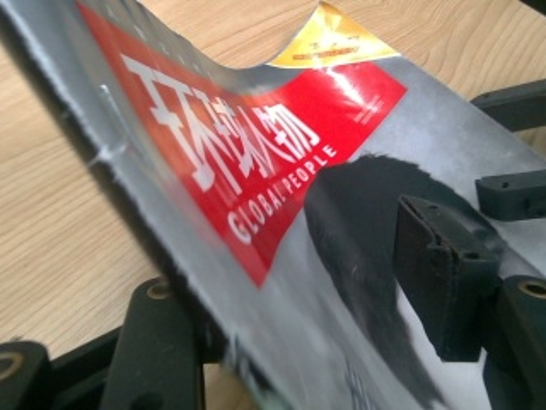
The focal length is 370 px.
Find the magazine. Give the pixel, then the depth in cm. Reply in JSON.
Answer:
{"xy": [268, 154], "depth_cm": 15.5}

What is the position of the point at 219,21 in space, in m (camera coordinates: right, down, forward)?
(-0.030, -0.103, 0.208)

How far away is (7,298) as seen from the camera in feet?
0.41

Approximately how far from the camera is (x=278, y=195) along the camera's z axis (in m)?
0.15

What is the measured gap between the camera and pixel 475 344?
0.07 metres

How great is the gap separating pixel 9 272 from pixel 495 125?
0.22 meters

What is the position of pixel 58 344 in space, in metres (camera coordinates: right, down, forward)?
(-0.068, 0.044, 0.120)

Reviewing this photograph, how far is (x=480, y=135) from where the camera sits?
18.1 cm

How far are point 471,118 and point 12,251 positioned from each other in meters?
0.21

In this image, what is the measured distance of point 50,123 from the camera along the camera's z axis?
0.520 feet

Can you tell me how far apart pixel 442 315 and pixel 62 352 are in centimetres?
11.3

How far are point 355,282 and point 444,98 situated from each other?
0.11m

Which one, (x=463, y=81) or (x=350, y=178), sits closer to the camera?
(x=350, y=178)

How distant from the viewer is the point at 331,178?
165mm

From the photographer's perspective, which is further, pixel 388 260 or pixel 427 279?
pixel 388 260

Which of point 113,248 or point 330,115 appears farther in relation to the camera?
point 330,115

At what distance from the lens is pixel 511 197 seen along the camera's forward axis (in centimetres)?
14.9

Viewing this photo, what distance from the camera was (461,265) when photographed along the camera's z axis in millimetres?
68
